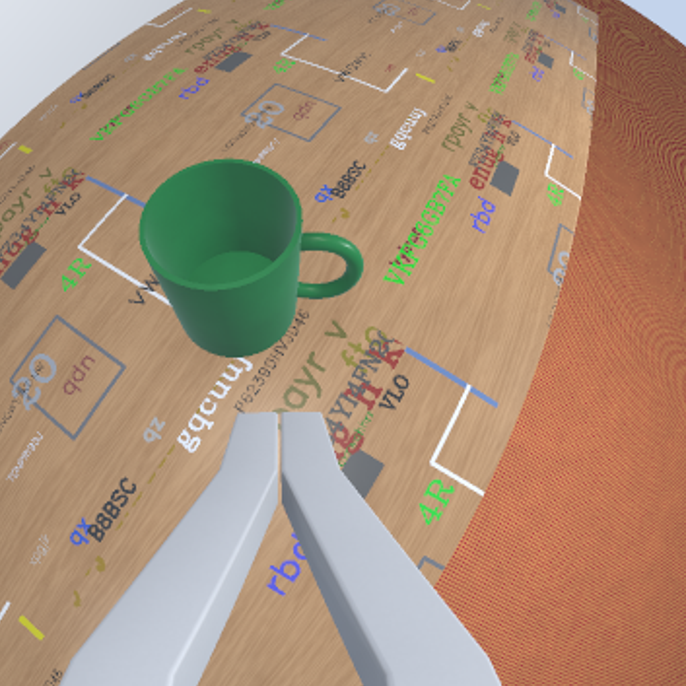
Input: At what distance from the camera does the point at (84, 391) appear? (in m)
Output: Depth: 0.250 m.
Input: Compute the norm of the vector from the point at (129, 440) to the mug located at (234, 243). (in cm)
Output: Close to 15.1 cm.
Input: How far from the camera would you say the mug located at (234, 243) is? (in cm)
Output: Looks like 28.7 cm.
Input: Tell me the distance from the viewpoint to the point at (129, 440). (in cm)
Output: 24.4 cm or so.
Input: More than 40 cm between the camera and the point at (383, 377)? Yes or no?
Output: No.
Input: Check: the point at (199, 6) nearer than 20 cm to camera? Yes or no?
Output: No.
